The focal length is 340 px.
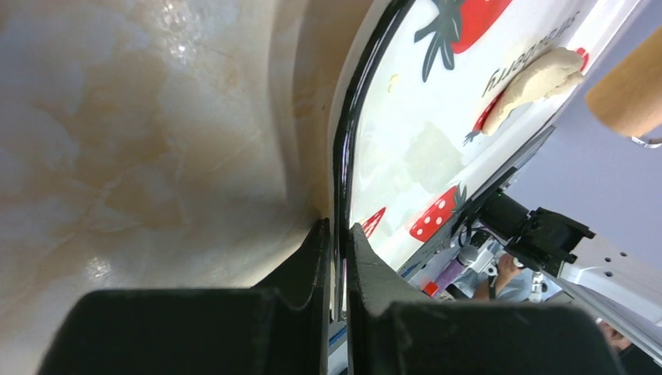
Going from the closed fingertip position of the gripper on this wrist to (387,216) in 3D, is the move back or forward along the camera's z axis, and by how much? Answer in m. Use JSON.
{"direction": "forward", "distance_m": 0.063}

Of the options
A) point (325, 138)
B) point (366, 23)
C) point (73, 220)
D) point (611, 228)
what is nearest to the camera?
point (73, 220)

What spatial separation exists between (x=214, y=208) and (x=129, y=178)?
2.7 centimetres

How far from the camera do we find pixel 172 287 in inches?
3.94

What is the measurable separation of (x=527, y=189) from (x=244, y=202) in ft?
2.884

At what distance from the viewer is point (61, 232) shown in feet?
0.207

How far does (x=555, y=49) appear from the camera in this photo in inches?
8.73

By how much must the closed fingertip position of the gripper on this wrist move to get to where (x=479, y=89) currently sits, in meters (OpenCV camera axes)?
(0.077, -0.072, 0.032)

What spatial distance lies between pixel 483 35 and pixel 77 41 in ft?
0.463

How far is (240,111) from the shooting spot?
7.5 centimetres

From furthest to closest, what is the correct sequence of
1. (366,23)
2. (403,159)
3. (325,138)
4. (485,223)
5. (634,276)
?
(485,223), (634,276), (403,159), (325,138), (366,23)

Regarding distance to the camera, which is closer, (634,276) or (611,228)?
(634,276)

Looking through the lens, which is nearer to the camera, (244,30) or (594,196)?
(244,30)

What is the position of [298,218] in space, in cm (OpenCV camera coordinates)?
(-1.5, 1.2, 12.9)

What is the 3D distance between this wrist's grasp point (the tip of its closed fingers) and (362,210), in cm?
2.6

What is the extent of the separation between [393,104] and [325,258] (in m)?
0.060

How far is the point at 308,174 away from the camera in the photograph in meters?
0.114

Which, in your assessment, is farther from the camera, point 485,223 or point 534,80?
point 485,223

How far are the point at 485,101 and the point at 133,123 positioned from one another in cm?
19.6

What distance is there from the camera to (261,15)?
0.210ft

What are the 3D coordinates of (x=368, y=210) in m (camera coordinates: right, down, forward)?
(0.017, 0.012, 0.177)

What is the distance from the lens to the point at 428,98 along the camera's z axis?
14.1 cm

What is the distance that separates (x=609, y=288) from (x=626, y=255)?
0.173 ft

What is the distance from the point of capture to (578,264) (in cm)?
44.9

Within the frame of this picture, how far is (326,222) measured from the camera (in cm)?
14.1

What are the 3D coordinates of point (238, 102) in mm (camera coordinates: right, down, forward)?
(-21, -18, 73)

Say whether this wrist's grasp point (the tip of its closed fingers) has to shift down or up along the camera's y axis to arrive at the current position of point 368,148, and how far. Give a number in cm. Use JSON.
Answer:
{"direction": "up", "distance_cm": 3.4}
